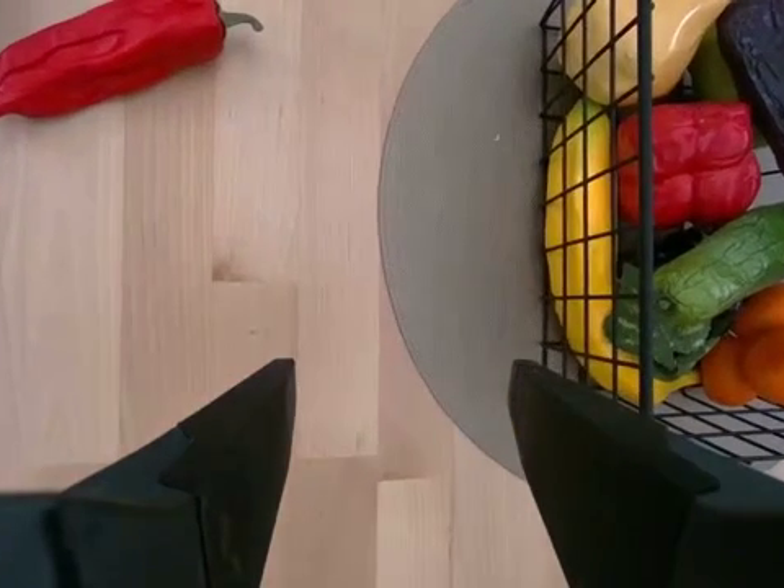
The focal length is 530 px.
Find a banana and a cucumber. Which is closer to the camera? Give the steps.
Banana: pixel (577, 214), depth ~ 29.4 cm
Cucumber: pixel (766, 245), depth ~ 24.7 cm
Compare the depths: 24.7 < 29.4
Answer: cucumber
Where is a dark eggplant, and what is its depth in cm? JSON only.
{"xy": [773, 51], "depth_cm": 25.8}
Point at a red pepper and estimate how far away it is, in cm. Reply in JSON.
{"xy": [105, 54], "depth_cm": 25.4}
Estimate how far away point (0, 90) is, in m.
0.248
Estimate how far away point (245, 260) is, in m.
0.293
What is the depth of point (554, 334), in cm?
33.0
